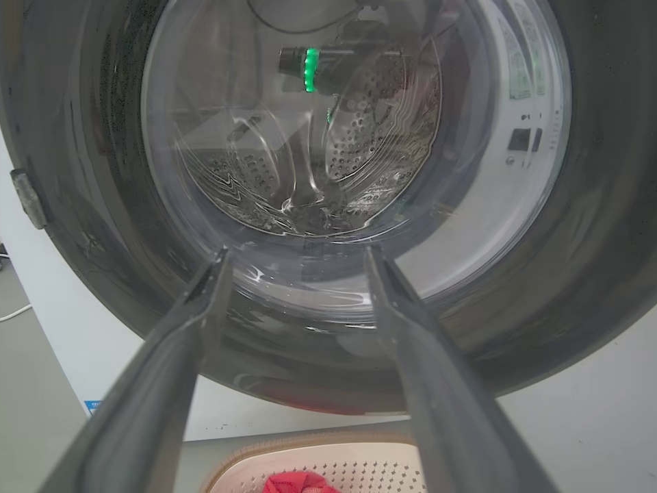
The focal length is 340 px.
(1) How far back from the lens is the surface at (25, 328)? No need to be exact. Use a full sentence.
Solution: The range from the camera to the surface at (25, 328) is 69 cm.
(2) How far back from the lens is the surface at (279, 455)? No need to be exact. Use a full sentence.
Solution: The range from the camera to the surface at (279, 455) is 40 cm.
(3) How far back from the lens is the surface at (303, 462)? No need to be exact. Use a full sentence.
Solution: The range from the camera to the surface at (303, 462) is 41 cm.
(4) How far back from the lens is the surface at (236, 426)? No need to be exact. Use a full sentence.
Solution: The range from the camera to the surface at (236, 426) is 49 cm.
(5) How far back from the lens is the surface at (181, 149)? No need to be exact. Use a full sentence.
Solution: The range from the camera to the surface at (181, 149) is 31 cm.
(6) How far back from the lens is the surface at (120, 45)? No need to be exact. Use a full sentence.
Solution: The range from the camera to the surface at (120, 45) is 23 cm.
